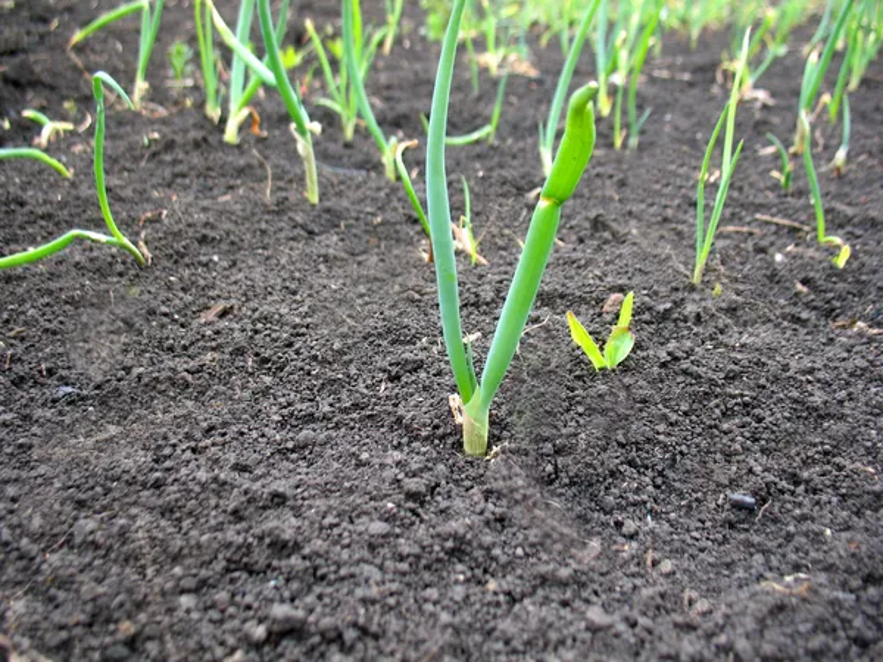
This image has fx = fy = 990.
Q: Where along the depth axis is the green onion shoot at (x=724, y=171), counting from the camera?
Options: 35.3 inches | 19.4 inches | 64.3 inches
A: 19.4 inches
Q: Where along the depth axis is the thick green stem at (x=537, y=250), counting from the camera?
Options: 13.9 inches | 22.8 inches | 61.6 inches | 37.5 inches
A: 13.9 inches
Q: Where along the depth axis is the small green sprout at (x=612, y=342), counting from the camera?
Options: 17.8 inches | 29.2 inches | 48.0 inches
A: 17.8 inches
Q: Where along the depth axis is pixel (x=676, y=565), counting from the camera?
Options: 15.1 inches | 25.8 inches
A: 15.1 inches
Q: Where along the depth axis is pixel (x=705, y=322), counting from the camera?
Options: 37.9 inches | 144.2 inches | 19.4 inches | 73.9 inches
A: 19.4 inches
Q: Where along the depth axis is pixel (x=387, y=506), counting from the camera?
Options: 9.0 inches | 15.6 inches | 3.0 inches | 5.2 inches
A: 15.6 inches
